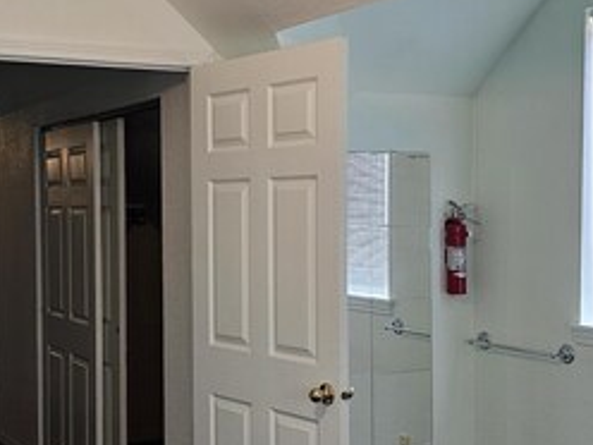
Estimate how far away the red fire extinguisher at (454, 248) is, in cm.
413.3
